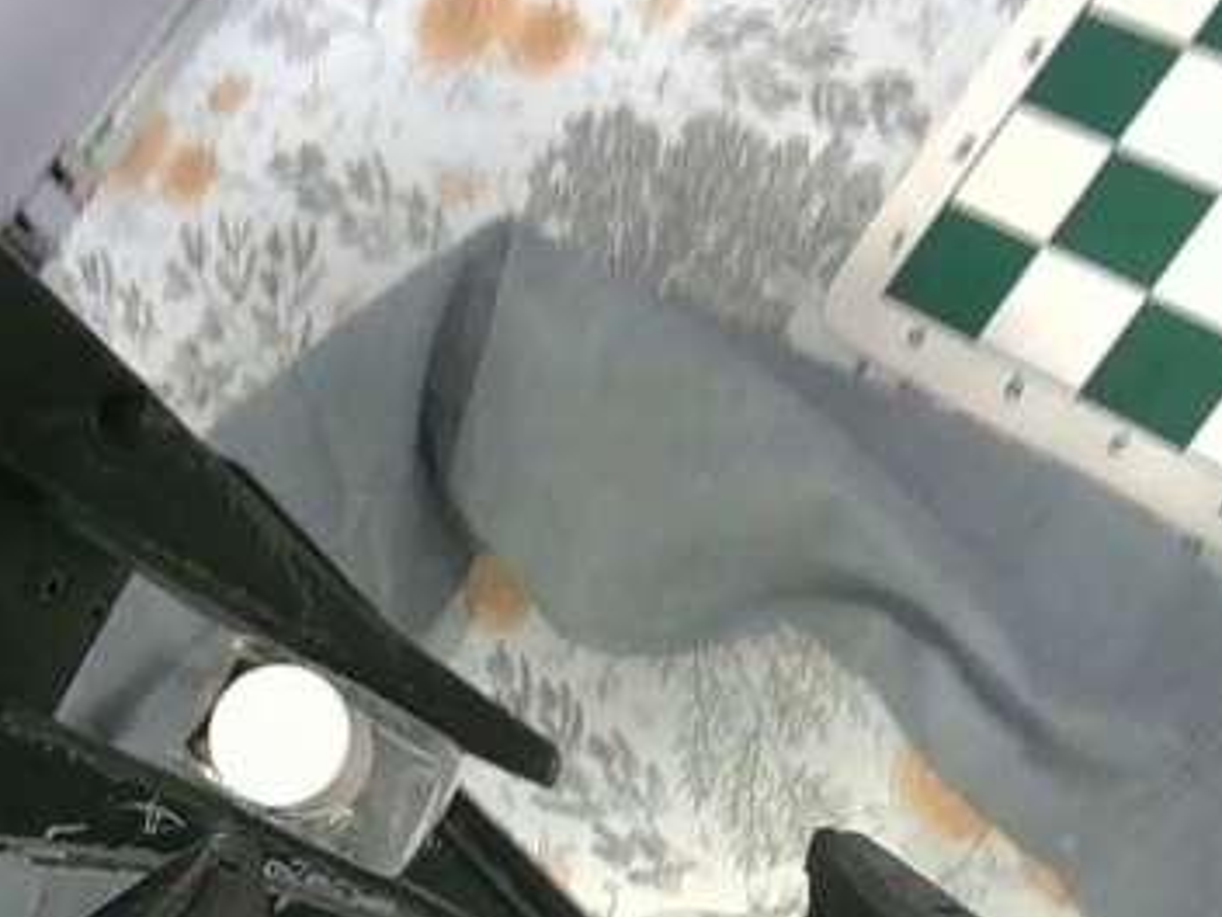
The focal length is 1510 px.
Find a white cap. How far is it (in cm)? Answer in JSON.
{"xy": [282, 727], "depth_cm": 16.5}
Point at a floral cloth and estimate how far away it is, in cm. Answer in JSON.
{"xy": [619, 32], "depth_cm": 56.1}
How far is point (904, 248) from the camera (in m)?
0.492
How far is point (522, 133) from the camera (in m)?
0.573
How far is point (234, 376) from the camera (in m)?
0.617
